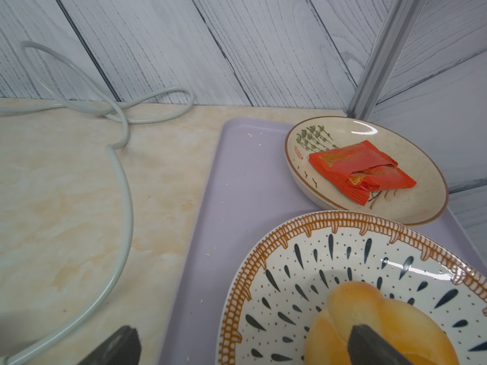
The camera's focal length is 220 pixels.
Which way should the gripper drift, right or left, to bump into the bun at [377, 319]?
right
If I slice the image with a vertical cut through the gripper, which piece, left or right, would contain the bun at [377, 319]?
right
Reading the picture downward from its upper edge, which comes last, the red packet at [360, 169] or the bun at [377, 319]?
the bun
